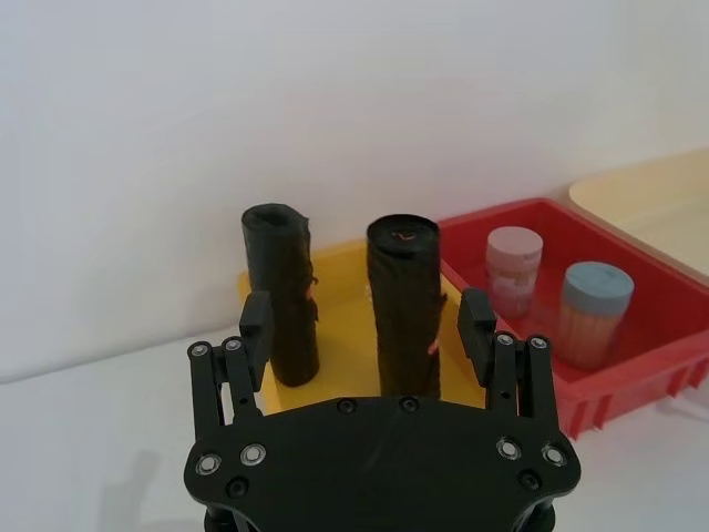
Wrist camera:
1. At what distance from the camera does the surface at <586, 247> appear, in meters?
0.460 meters
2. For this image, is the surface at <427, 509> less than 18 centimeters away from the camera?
Yes
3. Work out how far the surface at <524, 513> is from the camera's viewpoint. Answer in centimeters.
9.5 centimeters
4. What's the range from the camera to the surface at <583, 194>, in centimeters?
51.4 centimeters
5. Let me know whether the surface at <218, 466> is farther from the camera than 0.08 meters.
Yes
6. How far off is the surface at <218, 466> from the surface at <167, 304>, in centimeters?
33.0 centimeters
